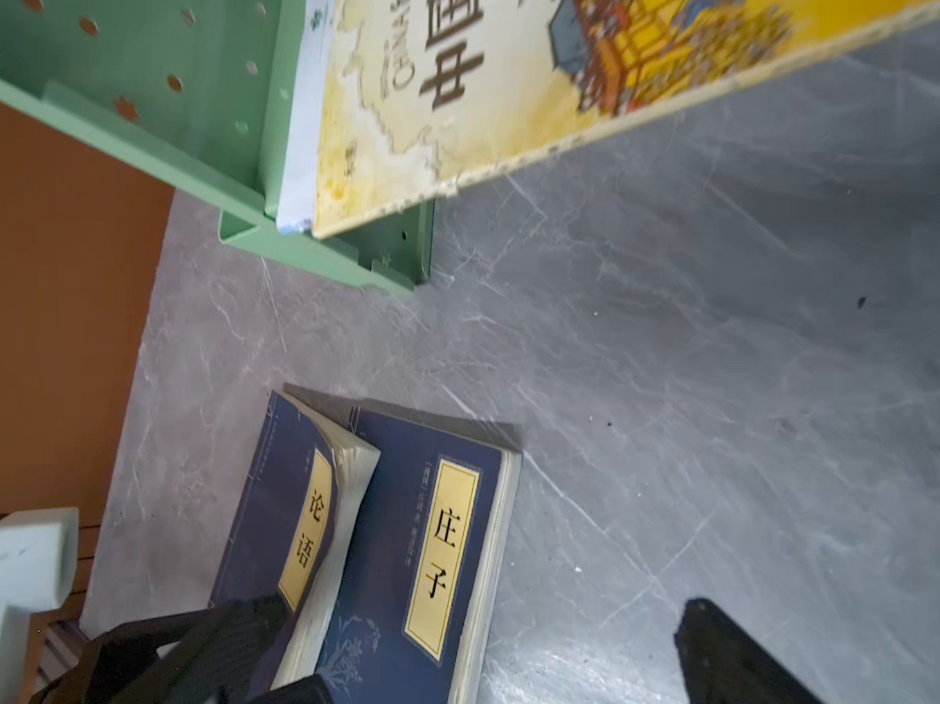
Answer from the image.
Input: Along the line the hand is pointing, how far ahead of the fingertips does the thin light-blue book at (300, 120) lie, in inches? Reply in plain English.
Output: About 6.0 inches, forward only.
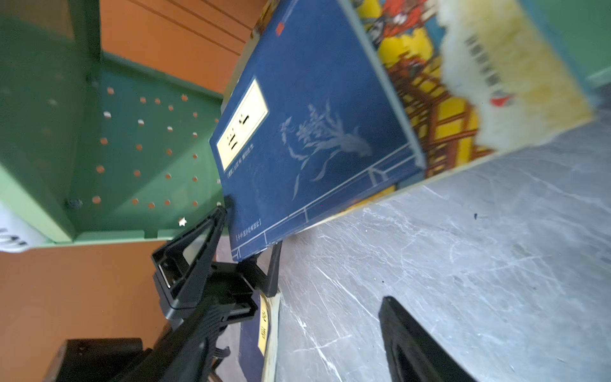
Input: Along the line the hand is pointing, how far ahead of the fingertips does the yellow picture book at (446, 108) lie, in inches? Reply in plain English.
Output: About 1.2 inches, forward only.
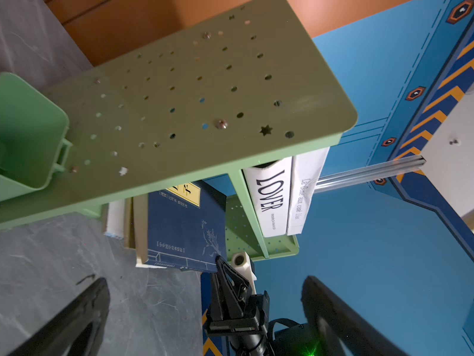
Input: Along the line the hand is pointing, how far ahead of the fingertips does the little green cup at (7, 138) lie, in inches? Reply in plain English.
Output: About 6.5 inches, forward only.
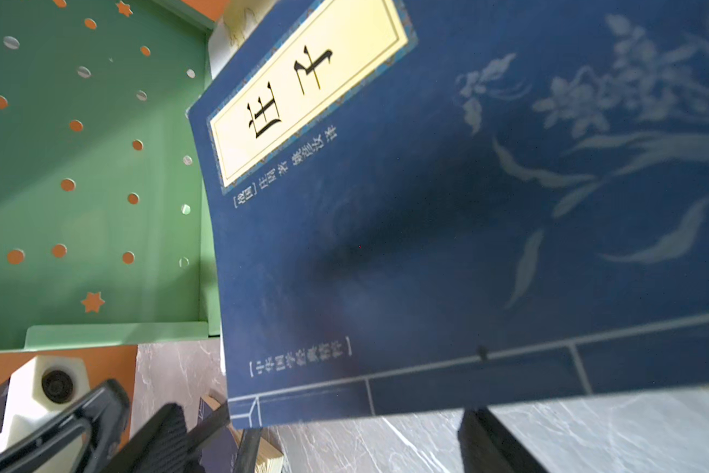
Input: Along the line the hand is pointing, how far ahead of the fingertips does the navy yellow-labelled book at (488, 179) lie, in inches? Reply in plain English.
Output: About 0.8 inches, forward only.
